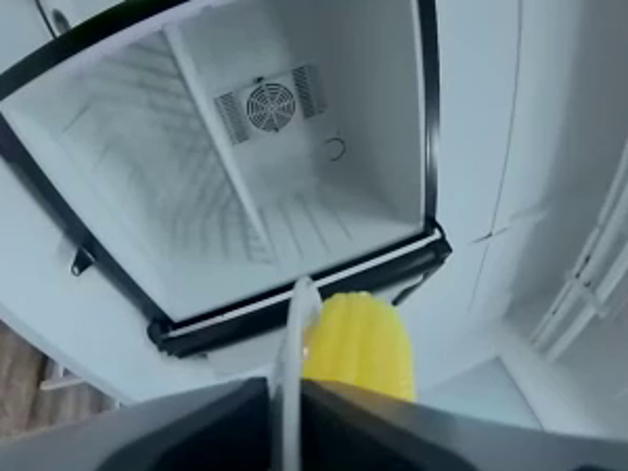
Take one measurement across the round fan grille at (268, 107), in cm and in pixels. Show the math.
Actual size ~ 8.3 cm
Edges: (253, 123), (288, 87)
Size in pixels = sqrt((288 - 253)**2 + (123 - 87)**2) = 50 px
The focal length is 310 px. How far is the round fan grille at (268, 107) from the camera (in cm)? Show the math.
Distance = focal length * actual size / size in pixels = 310 * 8.3 / 50 = 51.5 cm
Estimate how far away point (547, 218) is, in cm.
179.9
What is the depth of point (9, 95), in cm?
22.7
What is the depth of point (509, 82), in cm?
110.7
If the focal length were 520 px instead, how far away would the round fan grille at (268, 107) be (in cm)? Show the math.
Distance = focal length * actual size / size in pixels = 520 * 8.3 / 50 = 86.3 cm
